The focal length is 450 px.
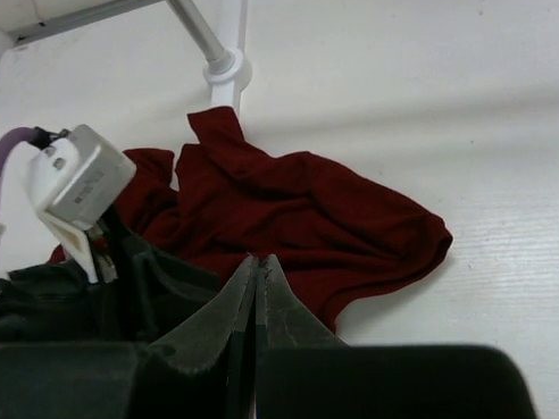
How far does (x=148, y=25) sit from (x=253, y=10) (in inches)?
7.53

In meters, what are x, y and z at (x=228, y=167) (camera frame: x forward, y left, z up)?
(0.449, 0.051, 0.042)

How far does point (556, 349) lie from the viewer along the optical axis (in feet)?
1.074

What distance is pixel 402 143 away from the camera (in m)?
0.441

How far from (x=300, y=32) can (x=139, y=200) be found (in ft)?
0.945

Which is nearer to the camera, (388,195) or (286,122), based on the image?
(388,195)

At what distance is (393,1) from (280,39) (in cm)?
14.3

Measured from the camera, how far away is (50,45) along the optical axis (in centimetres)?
79.2

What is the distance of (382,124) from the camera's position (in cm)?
45.9

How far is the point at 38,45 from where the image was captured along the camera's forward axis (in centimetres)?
81.2

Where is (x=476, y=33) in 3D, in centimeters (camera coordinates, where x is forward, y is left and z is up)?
(45.6, -20.2, 18.0)

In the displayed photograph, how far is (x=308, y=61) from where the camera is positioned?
1.745ft

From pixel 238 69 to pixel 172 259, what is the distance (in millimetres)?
299

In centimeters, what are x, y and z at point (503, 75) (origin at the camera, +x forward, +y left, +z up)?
(42.6, -21.4, 12.8)

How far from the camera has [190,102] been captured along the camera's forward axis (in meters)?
0.584

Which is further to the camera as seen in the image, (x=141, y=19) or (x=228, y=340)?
(x=141, y=19)

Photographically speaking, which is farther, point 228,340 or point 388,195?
point 388,195

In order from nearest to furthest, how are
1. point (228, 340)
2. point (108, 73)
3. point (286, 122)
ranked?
point (228, 340) → point (286, 122) → point (108, 73)

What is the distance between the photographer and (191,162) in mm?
483

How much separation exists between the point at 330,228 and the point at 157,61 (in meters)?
0.400

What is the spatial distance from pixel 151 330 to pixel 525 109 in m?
0.369

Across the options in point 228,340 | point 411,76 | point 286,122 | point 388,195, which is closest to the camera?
point 228,340

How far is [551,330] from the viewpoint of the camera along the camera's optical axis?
33.3 centimetres
